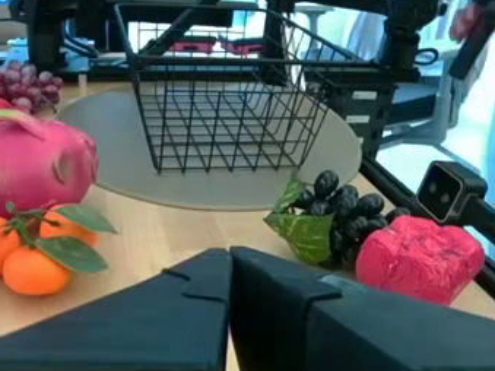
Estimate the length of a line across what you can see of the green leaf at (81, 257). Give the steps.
True size ≈ 4.6 cm
Endpoints: (42, 238), (105, 269)
Size in the image = √((105 − 42)² + (269 − 238)²) = 70 px
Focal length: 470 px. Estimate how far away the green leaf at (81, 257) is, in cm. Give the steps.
Distance from the camera = focal length × true size ÷ size in the image = 470 × 4.6 ÷ 70 = 30.9 cm
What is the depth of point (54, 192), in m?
0.356
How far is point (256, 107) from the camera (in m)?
0.667
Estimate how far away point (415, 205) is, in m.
0.452
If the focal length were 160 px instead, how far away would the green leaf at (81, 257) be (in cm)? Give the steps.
Distance from the camera = focal length × true size ÷ size in the image = 160 × 4.6 ÷ 70 = 10.5 cm
